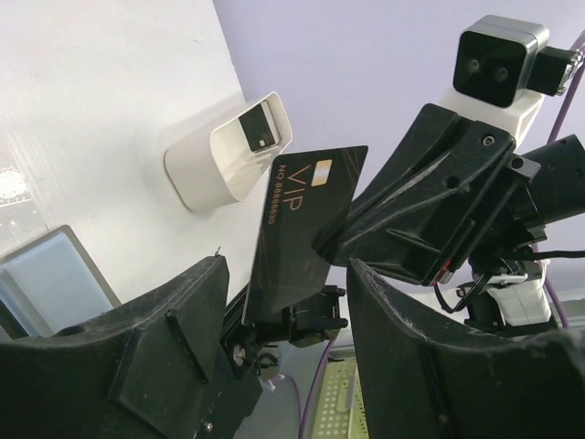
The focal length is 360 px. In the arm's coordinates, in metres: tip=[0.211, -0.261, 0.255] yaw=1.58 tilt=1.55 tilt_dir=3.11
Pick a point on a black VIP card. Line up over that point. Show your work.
Black VIP card: at (307, 219)
Going straight down, the gripper lands at: (261, 267)
Error right in the image ~ 0.002 m
Error up in the image ~ 0.021 m
Image right, in the arm's axes = (cos(yaw), sin(yaw)) = (cos(1.58), sin(1.58)) = (-0.009, 1.000)
Image up, in the arm's axes = (-sin(yaw), cos(yaw)) = (-1.000, -0.009)
Move = error right * image right + error up * image up = 0.002 * (-0.009, 1.000) + 0.021 * (-1.000, -0.009) = (-0.021, 0.002) m
Target = tip + move = (0.211, -0.261) + (-0.021, 0.002) = (0.190, -0.259) m
Length of the move = sqrt((-0.021)**2 + 0.002**2) = 0.021 m
Lined up before moving (within 0.02 m)? 0.021 >= 0.02, so no
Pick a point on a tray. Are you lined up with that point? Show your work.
Tray: at (197, 169)
Going straight down, the gripper lands at: (261, 267)
Error right in the image ~ 0.122 m (measured in the arm's xy plane; from this camera angle, the point appears left of the landing spot)
Error up in the image ~ 0.241 m
Image right, in the arm's axes = (cos(yaw), sin(yaw)) = (cos(1.58), sin(1.58)) = (-0.009, 1.000)
Image up, in the arm's axes = (-sin(yaw), cos(yaw)) = (-1.000, -0.009)
Move = error right * image right + error up * image up = 0.122 * (-0.009, 1.000) + 0.241 * (-1.000, -0.009) = (-0.242, 0.120) m
Target = tip + move = (0.211, -0.261) + (-0.242, 0.120) = (-0.031, -0.141) m
Length of the move = sqrt((-0.242)**2 + 0.120**2) = 0.270 m
Lined up (within 0.02 m)? 0.270 >= 0.02, so no
